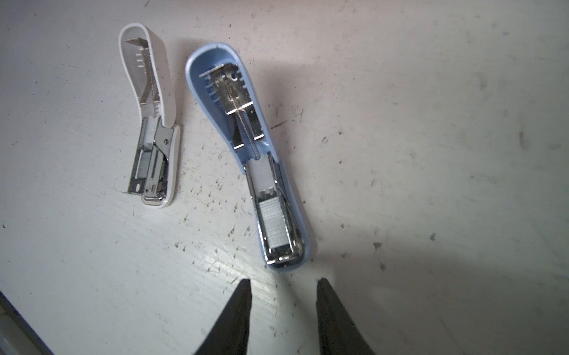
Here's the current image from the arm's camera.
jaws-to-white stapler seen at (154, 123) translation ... left 89mm, up 55mm, forward 79mm
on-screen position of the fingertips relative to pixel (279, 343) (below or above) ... above
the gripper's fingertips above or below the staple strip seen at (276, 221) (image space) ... below
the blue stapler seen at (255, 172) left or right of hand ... left
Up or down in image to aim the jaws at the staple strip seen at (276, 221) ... up
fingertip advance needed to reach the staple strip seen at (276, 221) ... 23mm
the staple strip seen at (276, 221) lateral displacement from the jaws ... left 3mm
